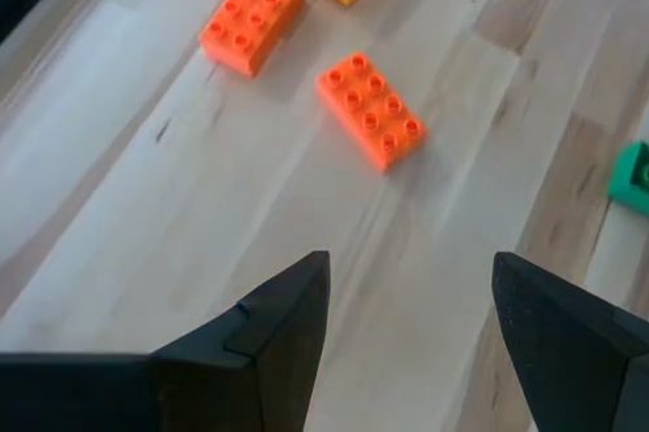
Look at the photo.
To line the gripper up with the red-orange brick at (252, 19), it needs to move 83 mm left.
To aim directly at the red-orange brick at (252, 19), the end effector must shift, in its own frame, up.
